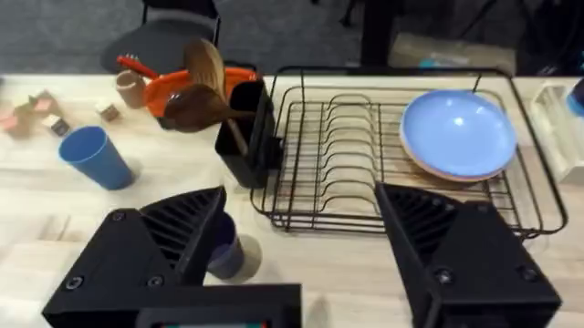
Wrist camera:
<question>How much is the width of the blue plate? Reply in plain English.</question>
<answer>The true width of the blue plate is 7.1 inches.</answer>
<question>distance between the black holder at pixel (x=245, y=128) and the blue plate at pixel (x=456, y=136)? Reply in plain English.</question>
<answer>Straight-line distance, the black holder to the blue plate: 14.0 inches.</answer>
